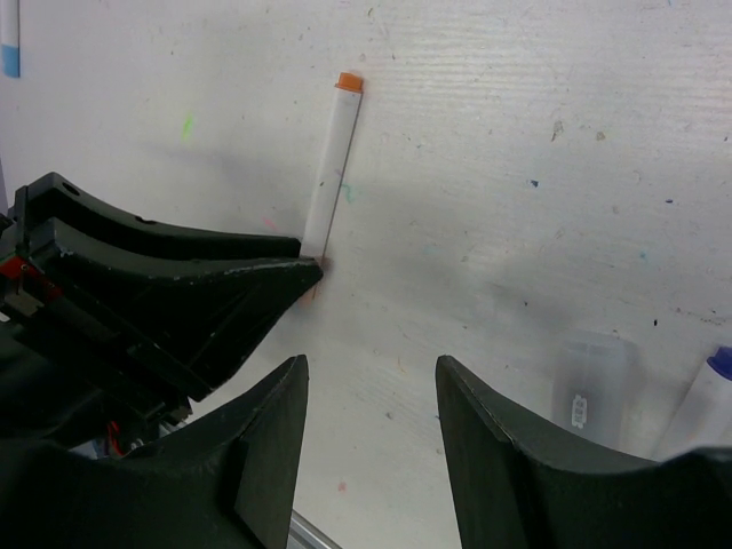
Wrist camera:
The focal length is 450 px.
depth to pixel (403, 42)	19 centimeters
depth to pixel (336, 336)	25 centimeters
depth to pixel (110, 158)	37 centimeters
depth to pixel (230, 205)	29 centimeters
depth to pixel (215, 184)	29 centimeters
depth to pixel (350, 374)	25 centimeters
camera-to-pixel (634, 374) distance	16 centimeters
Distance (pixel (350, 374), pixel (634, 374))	14 centimeters
